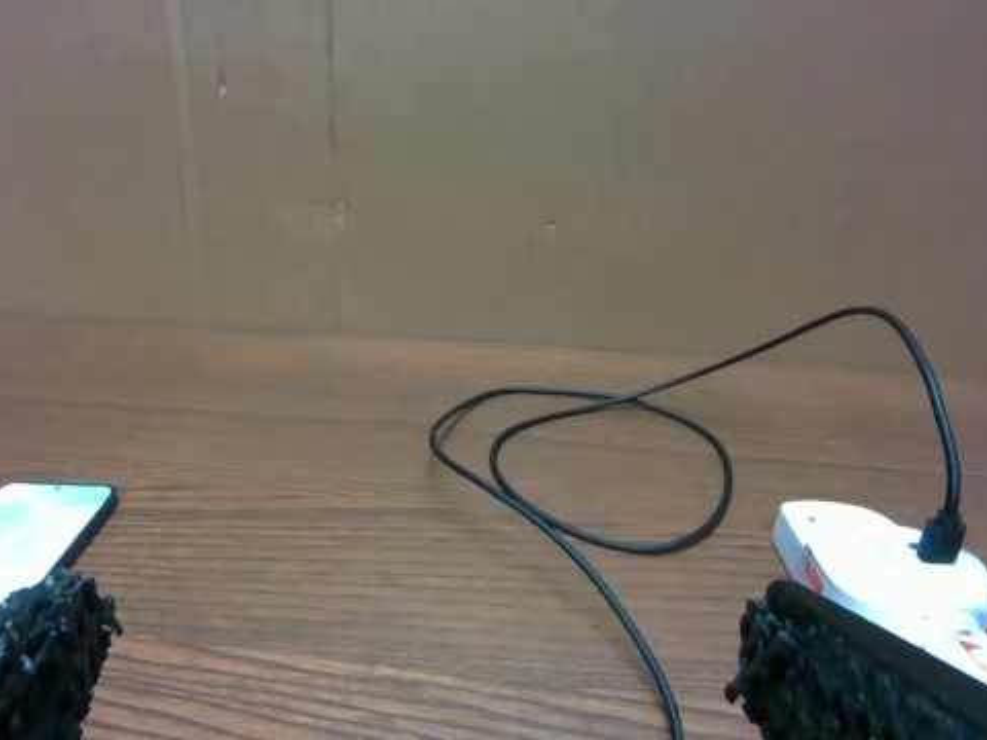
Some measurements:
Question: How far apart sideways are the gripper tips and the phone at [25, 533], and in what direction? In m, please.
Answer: Left: 0.229 m.

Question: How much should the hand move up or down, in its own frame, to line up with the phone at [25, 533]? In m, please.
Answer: Down: 0.166 m.

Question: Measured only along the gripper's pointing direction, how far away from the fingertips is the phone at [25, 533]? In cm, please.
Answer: 22.4 cm.

